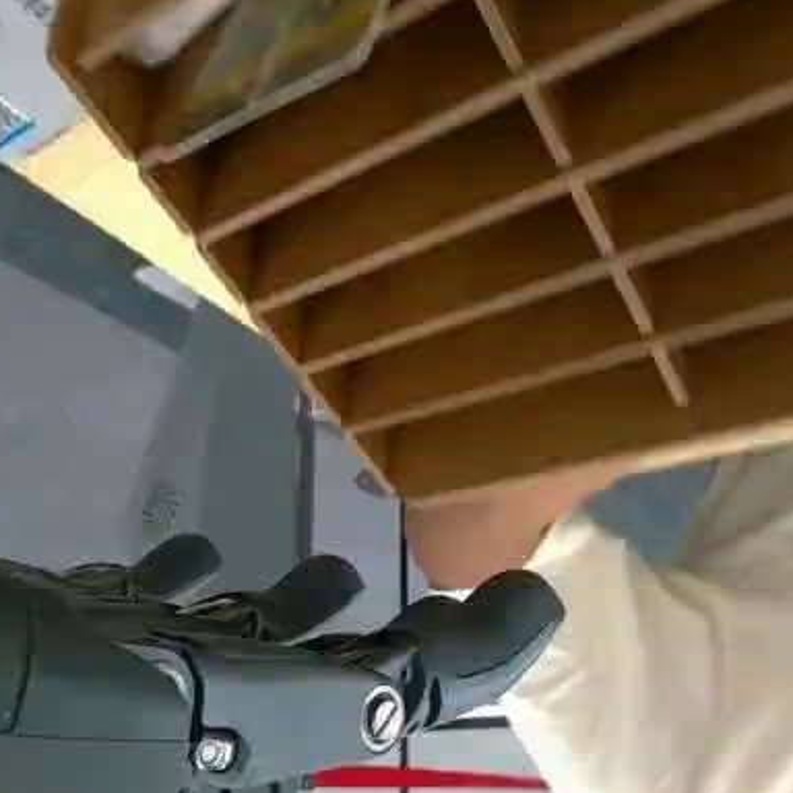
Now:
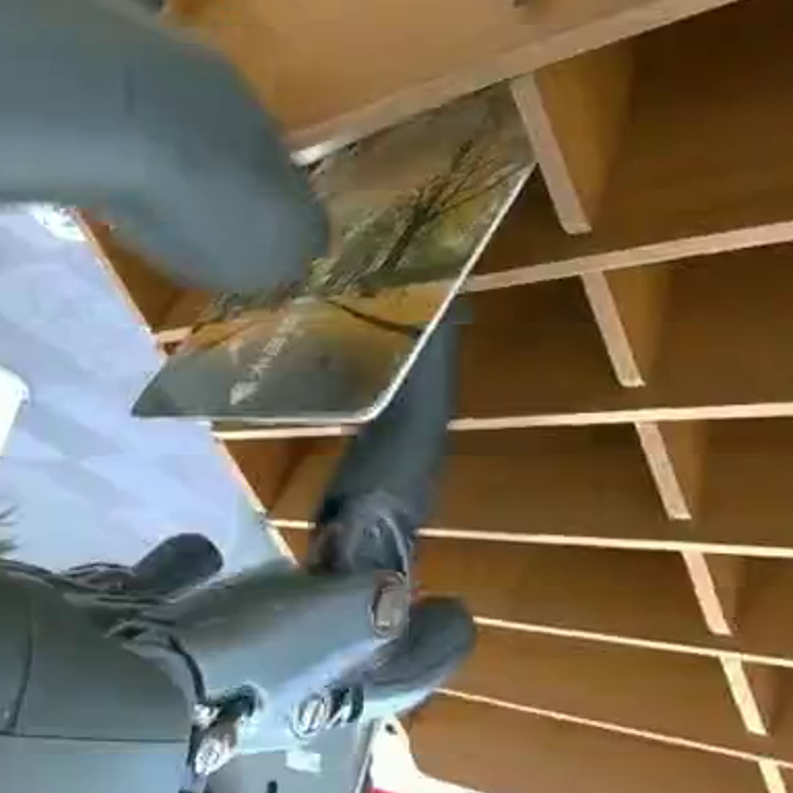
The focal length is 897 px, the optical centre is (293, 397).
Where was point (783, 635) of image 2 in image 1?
[646, 233]
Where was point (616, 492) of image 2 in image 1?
[515, 169]
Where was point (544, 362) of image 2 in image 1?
[448, 81]
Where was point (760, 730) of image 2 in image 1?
[648, 326]
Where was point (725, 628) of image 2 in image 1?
[609, 243]
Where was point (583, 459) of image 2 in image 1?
[485, 162]
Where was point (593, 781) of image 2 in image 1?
[542, 443]
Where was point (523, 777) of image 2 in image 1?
[490, 465]
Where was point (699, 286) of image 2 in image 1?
out of view
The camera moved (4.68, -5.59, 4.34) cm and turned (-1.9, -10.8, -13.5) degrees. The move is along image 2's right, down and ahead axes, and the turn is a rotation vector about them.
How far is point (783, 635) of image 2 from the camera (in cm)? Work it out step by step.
In image 1: (646, 233)
Lens distortion: small
Corrected for the turn = (646, 233) rotated by (1.9, 10.8, 13.5) degrees = (898, 302)
Parallax in y = 302 − 635 = -333 px
Pixels from centre = 302 − 397 = -95 px
Depth = (focal length × move down − pixels from centre × move ahead) ÷ parallax = (897 × (-5.59) − (-95) × 4.34) ÷ (-333) = (-5014.23 − (-412.3)) ÷ (-333) = -4601.93 ÷ (-333) = 13.8 cm
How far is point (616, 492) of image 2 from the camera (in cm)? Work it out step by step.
In image 1: (515, 169)
Lens distortion: small
Corrected for the turn = (515, 169) rotated by (1.9, 10.8, 13.5) degrees = (763, 203)
Parallax in y = 203 − 492 = -289 px
Pixels from centre = 203 − 397 = -194 px
Depth = (focal length × move down − pixels from centre × move ahead) ÷ parallax = (897 × (-5.59) − (-194) × 4.34) ÷ (-289) = (-5014.23 − (-841.96)) ÷ (-289) = -4172.27 ÷ (-289) = 14.4 cm
